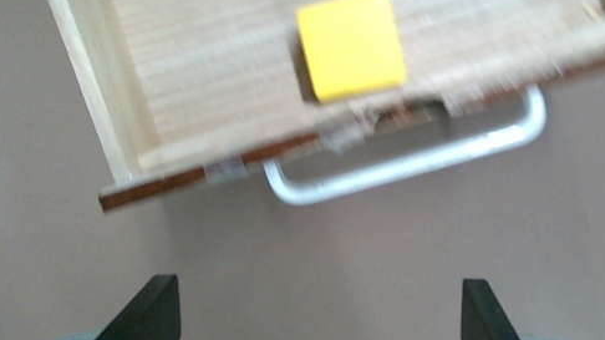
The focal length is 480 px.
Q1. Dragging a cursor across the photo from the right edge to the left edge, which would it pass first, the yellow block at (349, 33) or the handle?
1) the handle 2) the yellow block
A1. 1)

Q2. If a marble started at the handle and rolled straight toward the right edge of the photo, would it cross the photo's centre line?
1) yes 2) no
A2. 2)

